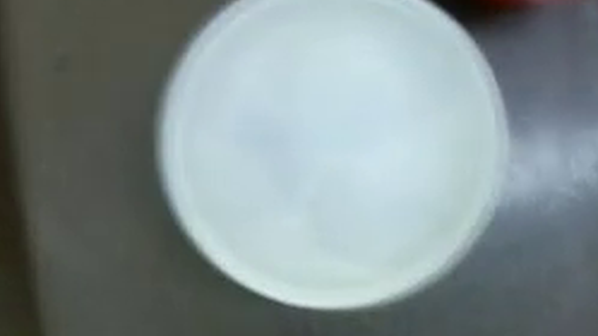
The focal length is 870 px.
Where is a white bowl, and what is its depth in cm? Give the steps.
Pixel: (332, 118)
Edges: (168, 86), (499, 197)
Size in pixels = sqrt((499 - 168)^2 + (197 - 86)^2) = 349 px
Actual size: about 12.3 cm
Distance = focal length * actual size / size in pixels = 870 * 12.3 / 349 = 30.7 cm
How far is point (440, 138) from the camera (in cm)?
30.8
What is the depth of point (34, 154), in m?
0.33
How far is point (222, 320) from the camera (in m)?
0.34
